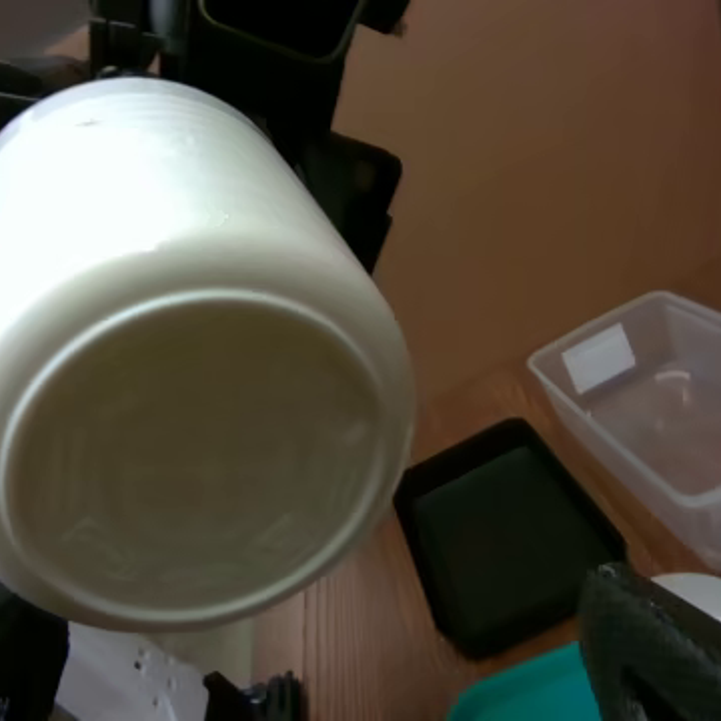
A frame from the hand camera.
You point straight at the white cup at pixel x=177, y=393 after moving two centimetres to the left and four centimetres up.
